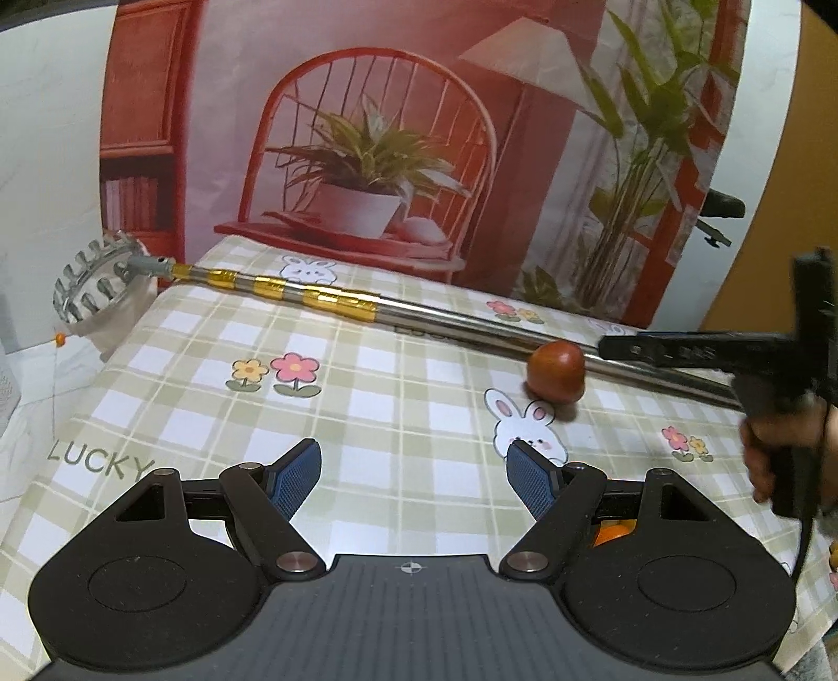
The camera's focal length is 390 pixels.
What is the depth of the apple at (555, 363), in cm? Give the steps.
True size ≈ 6.0 cm
Opposite edges: (554, 405), (557, 340)
Size in the image = √((557 - 554)² + (405 - 340)²) = 65 px
Depth = focal length × true size / size in the image = 390 × 6.0 / 65 = 36.0 cm
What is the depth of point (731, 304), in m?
0.58
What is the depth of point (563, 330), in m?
0.50
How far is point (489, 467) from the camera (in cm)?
27.6
